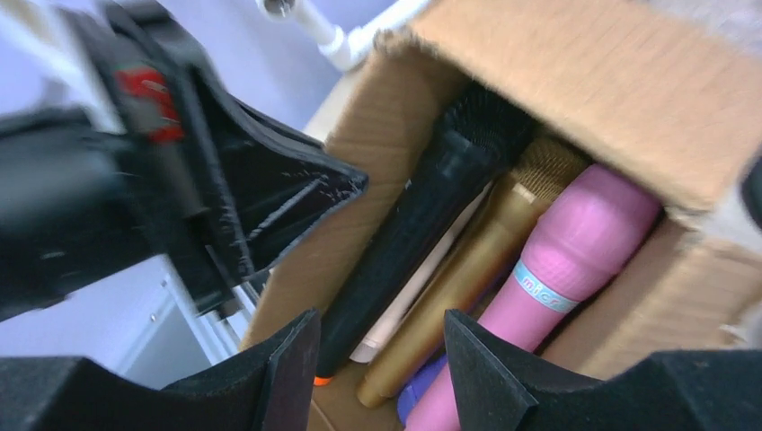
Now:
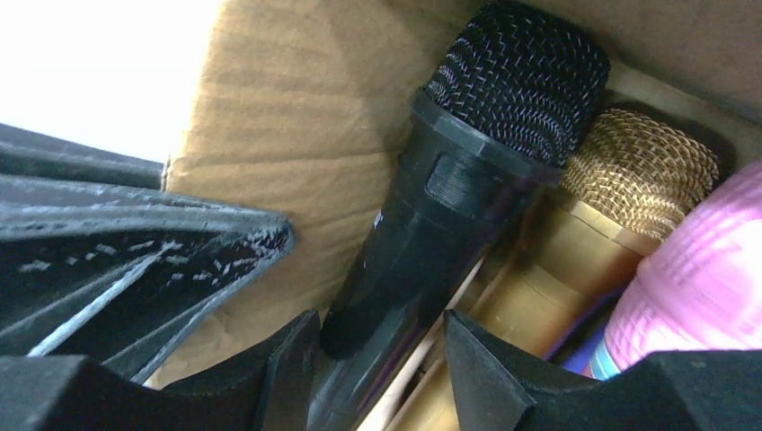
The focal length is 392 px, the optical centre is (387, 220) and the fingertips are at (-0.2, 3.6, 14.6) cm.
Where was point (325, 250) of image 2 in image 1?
[375, 201]
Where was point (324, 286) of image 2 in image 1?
[369, 225]
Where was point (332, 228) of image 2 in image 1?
[380, 188]
